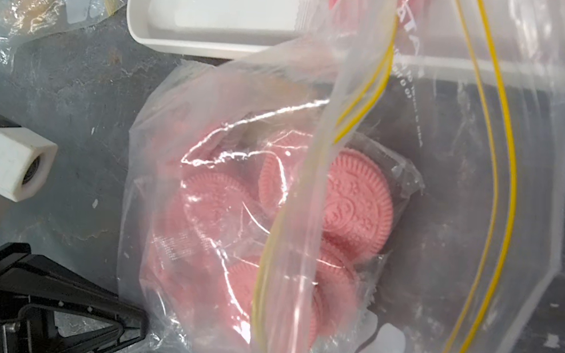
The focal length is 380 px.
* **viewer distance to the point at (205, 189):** 17.3 centimetres
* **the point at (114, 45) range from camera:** 32.5 centimetres
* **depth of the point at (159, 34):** 26.8 centimetres
